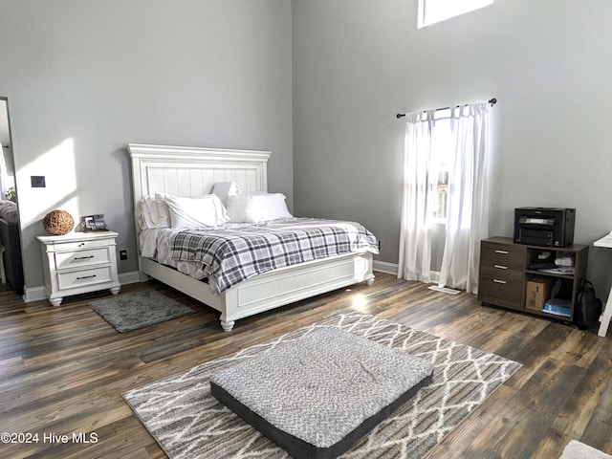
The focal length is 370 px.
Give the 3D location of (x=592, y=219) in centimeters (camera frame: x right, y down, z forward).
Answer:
(241, -8, 312)

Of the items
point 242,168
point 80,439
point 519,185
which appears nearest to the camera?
point 80,439

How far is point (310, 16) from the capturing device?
17.0ft

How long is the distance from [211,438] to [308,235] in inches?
80.4

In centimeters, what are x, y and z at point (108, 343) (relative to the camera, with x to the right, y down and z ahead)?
(-144, 83, 271)

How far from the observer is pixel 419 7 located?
4086mm

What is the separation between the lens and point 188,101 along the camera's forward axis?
457cm

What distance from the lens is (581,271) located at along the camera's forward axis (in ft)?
9.83

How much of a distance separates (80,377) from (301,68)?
474 centimetres

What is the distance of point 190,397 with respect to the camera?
202cm

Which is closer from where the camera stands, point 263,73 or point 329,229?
point 329,229

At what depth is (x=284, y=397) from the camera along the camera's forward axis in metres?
1.83

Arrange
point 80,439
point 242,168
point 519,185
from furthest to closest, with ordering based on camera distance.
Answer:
1. point 242,168
2. point 519,185
3. point 80,439

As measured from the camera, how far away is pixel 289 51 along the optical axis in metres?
5.54

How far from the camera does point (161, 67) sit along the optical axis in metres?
4.31

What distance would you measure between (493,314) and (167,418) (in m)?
2.74

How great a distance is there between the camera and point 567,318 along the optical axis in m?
2.96

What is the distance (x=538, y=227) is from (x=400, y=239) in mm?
1584

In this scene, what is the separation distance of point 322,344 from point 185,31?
4048 millimetres

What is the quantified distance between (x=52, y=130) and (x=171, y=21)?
6.07 feet

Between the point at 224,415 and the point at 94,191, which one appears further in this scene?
the point at 94,191

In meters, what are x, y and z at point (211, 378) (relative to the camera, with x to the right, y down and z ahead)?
(-0.54, 0.86, 2.14)

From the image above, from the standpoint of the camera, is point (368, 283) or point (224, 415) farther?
point (368, 283)
